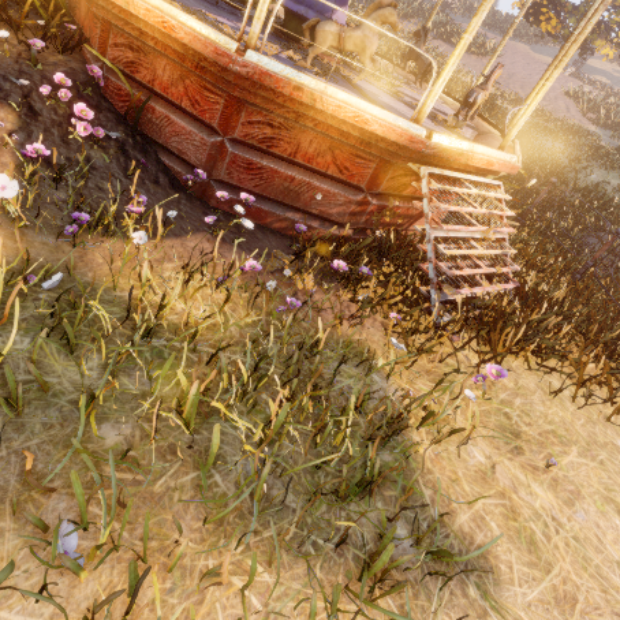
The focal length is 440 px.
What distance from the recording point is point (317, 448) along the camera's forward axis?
2.90 m

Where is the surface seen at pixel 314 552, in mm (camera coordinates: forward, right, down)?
(2329, 18, 1222)

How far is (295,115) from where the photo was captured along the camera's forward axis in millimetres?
4422

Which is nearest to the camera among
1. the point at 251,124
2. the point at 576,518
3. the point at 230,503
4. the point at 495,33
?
the point at 230,503

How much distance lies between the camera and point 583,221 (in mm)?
10719

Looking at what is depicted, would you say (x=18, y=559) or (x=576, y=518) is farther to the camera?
(x=576, y=518)

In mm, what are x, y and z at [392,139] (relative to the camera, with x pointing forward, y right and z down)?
(4388, 838, -1748)

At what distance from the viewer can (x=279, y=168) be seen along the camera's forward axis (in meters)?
4.94

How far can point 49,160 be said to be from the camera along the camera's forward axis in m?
4.17

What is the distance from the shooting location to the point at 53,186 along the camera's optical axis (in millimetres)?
4022

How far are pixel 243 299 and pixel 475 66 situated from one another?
25863 mm

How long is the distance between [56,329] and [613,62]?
49.9m

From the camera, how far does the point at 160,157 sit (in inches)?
200

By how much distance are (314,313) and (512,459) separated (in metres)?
2.08

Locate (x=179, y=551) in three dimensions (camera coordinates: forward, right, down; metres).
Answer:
(1.87, -0.54, 0.99)

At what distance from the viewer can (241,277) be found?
4.29 m

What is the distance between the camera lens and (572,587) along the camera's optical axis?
289cm

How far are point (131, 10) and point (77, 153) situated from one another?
4.89ft

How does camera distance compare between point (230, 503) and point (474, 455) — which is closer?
point (230, 503)

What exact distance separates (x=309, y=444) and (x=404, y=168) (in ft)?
12.1

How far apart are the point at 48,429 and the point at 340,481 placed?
1.57 meters

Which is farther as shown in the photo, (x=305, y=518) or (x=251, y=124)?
(x=251, y=124)

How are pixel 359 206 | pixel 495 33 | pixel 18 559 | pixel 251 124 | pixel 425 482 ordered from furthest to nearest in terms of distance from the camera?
1. pixel 495 33
2. pixel 359 206
3. pixel 251 124
4. pixel 425 482
5. pixel 18 559
